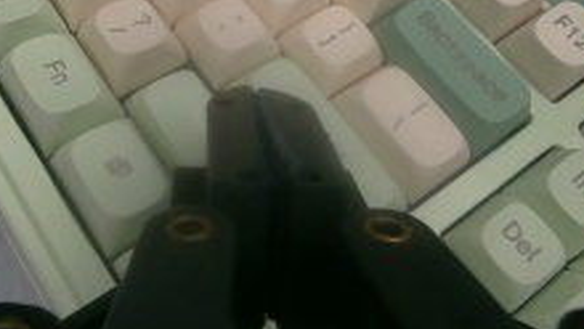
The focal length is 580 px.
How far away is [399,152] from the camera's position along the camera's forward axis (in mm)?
120

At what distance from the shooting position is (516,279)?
0.378 feet

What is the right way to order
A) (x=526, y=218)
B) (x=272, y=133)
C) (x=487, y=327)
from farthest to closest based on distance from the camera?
(x=526, y=218) → (x=272, y=133) → (x=487, y=327)

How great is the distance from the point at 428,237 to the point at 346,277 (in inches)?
0.44

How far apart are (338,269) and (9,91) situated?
75 mm

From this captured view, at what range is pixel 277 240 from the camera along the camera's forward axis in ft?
0.259

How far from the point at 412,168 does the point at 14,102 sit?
0.080 m

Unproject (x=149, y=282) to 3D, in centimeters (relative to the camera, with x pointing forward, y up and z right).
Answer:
(6.2, -1.3, -1.5)

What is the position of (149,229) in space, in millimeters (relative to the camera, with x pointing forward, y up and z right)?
(70, -8, -17)

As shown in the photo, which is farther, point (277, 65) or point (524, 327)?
point (277, 65)

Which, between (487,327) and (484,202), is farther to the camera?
(484,202)

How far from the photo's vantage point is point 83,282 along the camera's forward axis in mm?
99

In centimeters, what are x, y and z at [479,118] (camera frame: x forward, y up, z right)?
(12.6, 1.0, 3.8)

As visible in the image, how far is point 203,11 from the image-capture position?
0.395ft

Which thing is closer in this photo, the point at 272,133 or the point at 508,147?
the point at 272,133

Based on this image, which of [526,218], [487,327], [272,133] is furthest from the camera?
[526,218]

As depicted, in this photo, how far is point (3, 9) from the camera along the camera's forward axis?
0.352ft

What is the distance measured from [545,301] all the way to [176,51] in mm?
86

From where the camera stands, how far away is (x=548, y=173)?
0.124 metres

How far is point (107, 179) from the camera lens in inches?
3.95

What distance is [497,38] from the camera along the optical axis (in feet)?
0.465

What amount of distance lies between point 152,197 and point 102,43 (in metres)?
0.035
